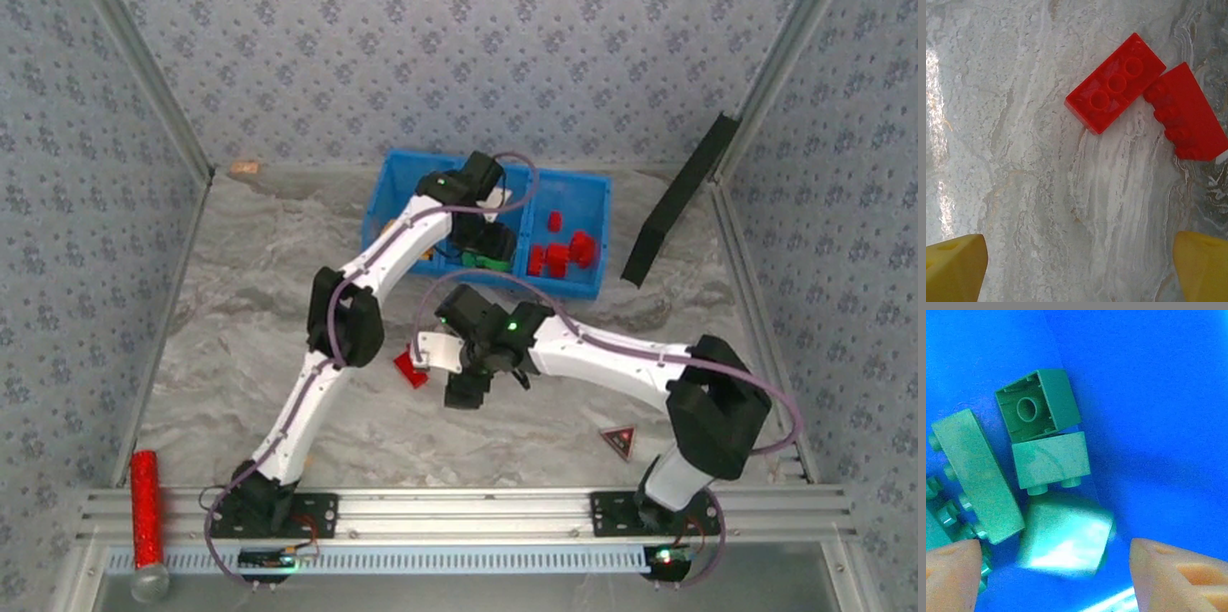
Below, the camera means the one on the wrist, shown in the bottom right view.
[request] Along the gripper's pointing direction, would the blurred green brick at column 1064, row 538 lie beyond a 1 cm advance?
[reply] yep
